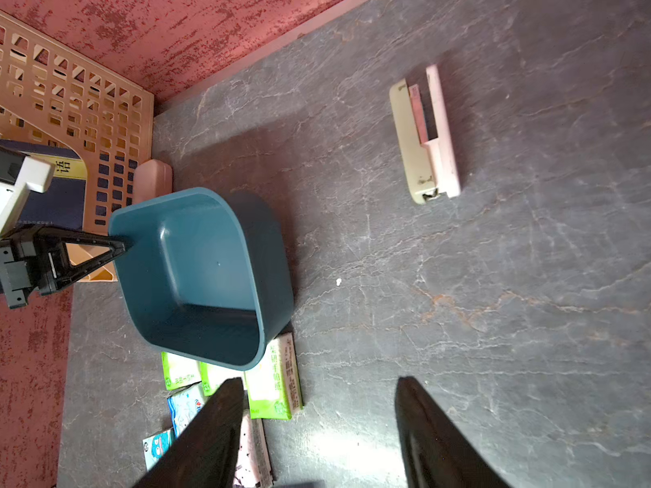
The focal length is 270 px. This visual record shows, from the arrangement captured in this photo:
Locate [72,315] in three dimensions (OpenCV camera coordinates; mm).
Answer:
(-556, 147, 580)

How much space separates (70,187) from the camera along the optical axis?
421 mm

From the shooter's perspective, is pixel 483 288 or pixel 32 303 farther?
pixel 32 303

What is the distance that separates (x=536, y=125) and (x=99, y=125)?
0.557 meters

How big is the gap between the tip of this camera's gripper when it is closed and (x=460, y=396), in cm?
18.2

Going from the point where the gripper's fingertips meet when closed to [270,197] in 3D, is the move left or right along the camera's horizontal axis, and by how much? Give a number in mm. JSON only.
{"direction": "left", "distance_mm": 66}

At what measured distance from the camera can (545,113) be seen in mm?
212

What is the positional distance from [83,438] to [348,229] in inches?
25.68

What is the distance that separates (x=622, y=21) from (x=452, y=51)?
0.107 metres

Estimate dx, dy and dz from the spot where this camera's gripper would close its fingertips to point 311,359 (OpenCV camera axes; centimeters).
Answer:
(-1.3, 6.5, 19.7)

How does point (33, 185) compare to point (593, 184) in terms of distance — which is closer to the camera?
point (593, 184)

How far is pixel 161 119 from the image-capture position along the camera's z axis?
469 mm

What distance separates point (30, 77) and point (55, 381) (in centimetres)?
60.9

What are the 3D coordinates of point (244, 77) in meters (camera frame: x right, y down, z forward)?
(-0.113, -0.217, 0.374)

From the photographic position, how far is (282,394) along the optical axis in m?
0.272

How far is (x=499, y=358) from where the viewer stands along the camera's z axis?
215 millimetres

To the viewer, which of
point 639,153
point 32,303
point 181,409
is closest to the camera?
point 639,153

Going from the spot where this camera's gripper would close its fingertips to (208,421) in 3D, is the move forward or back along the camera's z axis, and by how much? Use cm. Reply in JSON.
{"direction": "back", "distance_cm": 2.4}

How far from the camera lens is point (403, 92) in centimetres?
23.6

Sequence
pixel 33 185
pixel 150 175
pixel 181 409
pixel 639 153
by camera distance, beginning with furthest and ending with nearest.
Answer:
pixel 150 175 > pixel 181 409 > pixel 33 185 > pixel 639 153

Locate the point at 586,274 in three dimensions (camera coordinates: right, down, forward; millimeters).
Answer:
(179, 20, 195)

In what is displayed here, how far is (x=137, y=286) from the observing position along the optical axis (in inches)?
13.79

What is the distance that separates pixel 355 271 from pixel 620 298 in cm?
18.5

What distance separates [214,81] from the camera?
0.420m

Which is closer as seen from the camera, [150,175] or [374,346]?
[374,346]

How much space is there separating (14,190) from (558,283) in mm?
488

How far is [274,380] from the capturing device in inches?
10.95
